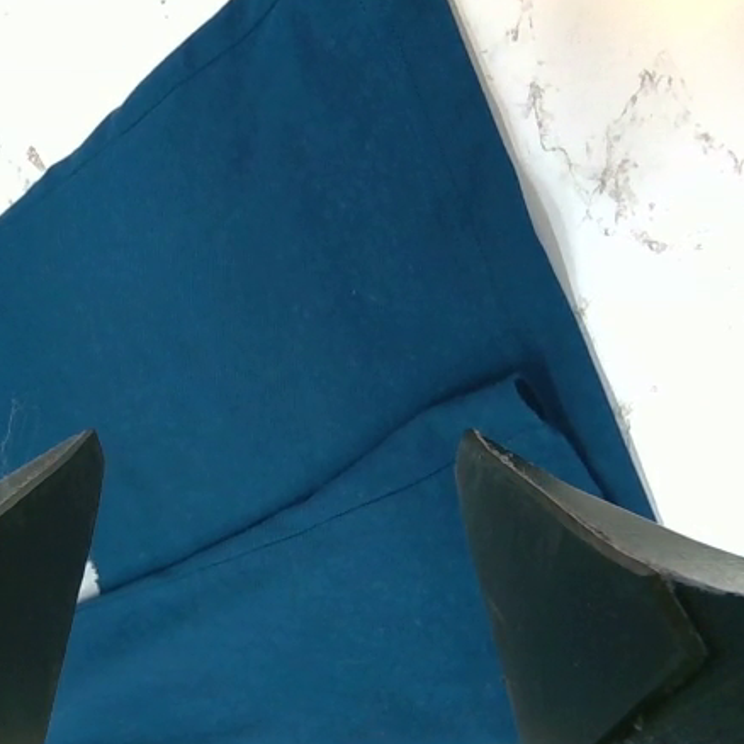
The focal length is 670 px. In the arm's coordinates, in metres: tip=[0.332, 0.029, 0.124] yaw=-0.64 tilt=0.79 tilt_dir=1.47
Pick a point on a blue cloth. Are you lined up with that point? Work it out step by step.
Blue cloth: pixel (282, 265)
Spot straight below the gripper: (414, 361)
Gap right in the image ≈ -0.054 m
Gap up in the image ≈ 0.034 m
Image right, in the arm's axes = (cos(yaw), sin(yaw)) = (cos(-0.64), sin(-0.64)) = (0.802, -0.597)
Image up, in the arm's axes = (-sin(yaw), cos(yaw)) = (0.597, 0.802)
Move = gap right × image right + gap up × image up = -0.054 × (0.802, -0.597) + 0.034 × (0.597, 0.802) = (-0.023, 0.060) m
Goal = tip + move = (0.332, 0.029) + (-0.023, 0.060) = (0.309, 0.089) m
Distance to move = √((-0.023)² + 0.060²) = 0.064 m
Lined up (within 0.02 m)? 0.064 ≥ 0.02, so no
